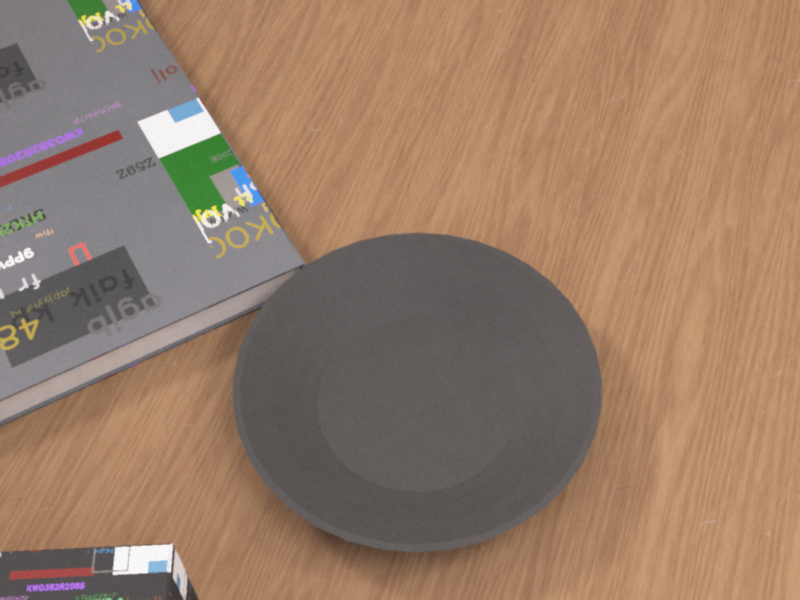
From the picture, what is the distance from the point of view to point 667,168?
55.1 centimetres

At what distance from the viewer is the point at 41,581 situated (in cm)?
36.0

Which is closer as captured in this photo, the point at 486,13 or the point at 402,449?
the point at 402,449

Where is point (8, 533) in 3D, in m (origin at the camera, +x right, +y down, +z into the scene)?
(-0.153, 0.091, 0.451)

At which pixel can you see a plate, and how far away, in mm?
[417, 392], 479 mm

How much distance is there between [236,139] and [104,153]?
0.213 ft

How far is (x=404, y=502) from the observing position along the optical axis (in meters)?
0.447

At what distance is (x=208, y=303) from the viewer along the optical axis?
49.0 cm

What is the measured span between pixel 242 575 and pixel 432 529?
0.075 m

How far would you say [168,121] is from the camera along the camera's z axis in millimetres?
551

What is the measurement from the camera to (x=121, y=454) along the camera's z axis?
18.50 inches

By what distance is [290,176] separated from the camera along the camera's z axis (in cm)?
55.3

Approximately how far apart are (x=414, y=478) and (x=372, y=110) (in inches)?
8.09

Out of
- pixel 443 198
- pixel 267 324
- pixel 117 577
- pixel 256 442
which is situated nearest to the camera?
pixel 117 577

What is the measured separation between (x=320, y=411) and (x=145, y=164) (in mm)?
152

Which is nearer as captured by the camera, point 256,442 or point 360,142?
point 256,442

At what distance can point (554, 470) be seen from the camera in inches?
17.35

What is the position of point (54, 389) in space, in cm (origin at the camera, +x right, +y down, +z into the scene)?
(-14.4, 3.7, 48.2)
